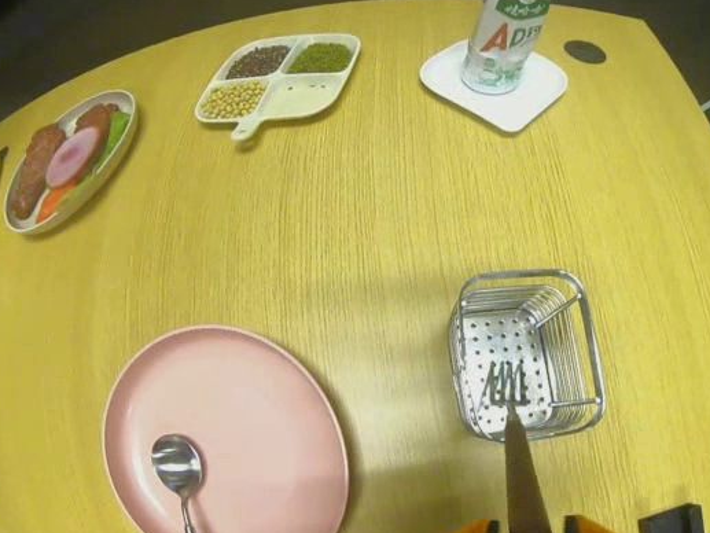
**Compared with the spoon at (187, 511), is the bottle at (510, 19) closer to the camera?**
no

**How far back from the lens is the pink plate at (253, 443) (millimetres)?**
About 296 mm.

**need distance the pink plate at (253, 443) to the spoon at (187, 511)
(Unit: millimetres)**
I get 89 mm.

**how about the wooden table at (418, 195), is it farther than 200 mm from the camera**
yes

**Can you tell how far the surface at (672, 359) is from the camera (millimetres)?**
Depth: 290 mm.

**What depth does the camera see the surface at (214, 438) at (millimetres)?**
Maybe 300 mm.

